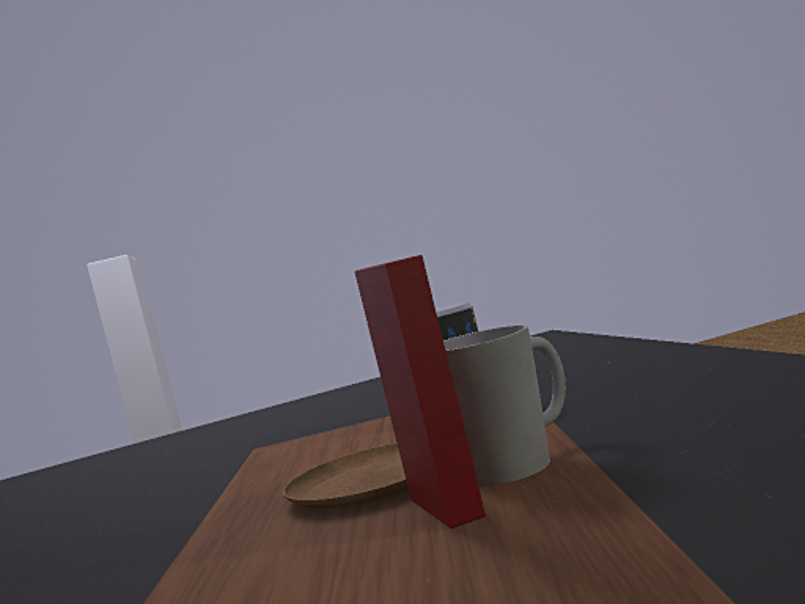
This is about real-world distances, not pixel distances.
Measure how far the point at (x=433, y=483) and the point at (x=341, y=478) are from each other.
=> approximately 18.5 cm
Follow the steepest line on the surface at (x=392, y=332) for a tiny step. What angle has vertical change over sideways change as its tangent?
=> approximately 90°
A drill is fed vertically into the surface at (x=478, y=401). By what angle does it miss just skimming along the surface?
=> approximately 4°
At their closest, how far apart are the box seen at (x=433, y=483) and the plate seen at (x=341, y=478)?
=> approximately 1.1 cm
